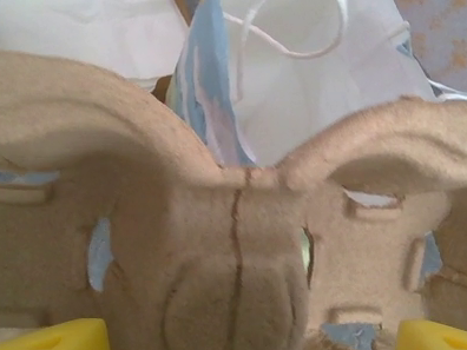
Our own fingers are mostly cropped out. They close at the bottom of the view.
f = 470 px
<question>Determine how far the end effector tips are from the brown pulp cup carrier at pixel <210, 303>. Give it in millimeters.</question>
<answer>11</answer>
